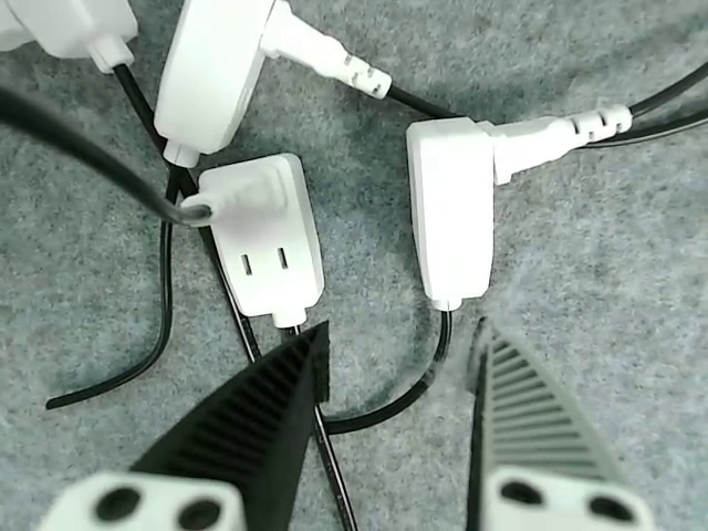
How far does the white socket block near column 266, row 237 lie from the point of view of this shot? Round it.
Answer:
15 cm
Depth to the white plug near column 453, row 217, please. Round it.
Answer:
14 cm
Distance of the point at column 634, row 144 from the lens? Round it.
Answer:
15 cm
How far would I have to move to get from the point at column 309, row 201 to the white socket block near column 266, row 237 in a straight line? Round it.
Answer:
2 cm
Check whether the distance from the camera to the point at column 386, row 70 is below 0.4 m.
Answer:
yes
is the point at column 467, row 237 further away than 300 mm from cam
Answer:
no
